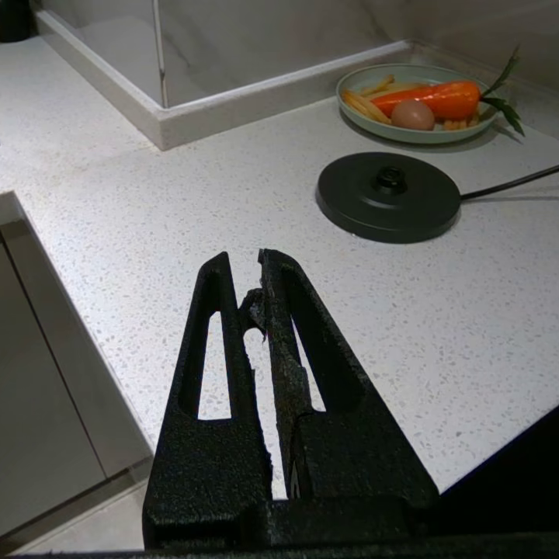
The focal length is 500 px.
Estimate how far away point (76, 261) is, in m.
0.473
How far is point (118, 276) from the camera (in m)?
0.458
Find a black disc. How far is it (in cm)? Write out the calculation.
Position in the image: (386, 195)
Opposite edges: (317, 184), (458, 210)
Size in the image = √((458 − 317)² + (210 − 184)²) = 143 px
Actual size ≈ 14.0 cm
Distance from the camera = focal length × actual size / size in the image = 500 × 14.0 / 143 = 49.0 cm
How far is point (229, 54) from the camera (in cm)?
59.7
